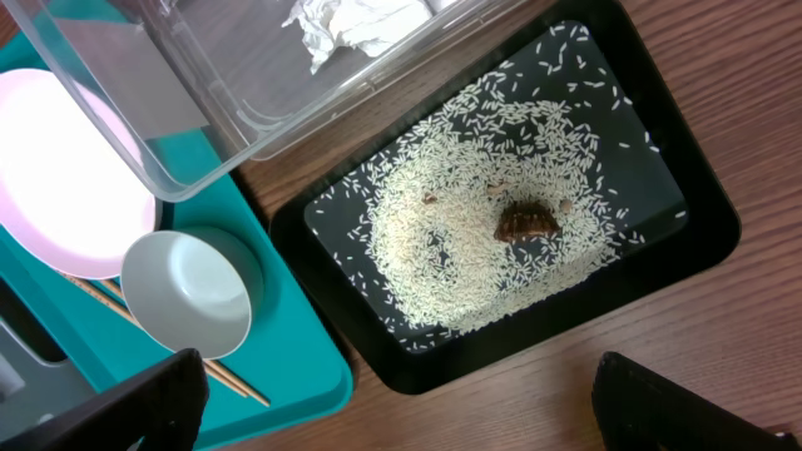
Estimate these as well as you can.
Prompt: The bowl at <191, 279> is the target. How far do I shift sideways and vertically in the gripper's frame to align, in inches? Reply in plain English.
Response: Aligning the claw with the bowl at <191, 279> in gripper coordinates takes 7.7 in left and 5.3 in down.

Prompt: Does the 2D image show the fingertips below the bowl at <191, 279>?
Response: Yes.

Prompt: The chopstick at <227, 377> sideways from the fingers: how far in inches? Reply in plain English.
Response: 6.9 in left to line up with the chopstick at <227, 377>.

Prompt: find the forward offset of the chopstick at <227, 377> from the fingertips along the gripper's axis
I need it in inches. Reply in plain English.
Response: Around 9.3 in forward.

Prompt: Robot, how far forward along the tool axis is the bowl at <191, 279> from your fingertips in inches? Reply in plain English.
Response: 9.9 in forward.

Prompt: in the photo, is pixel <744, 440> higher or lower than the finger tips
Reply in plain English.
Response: Pixel <744, 440> is lower in the photo.

